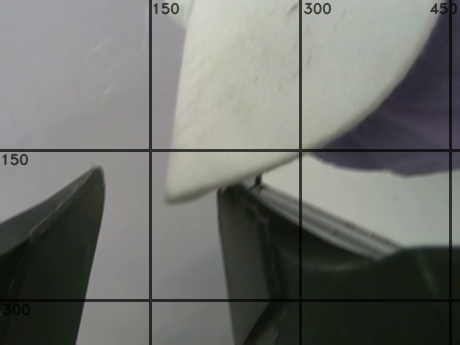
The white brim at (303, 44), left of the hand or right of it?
Right
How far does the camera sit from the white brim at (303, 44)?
0.085 meters
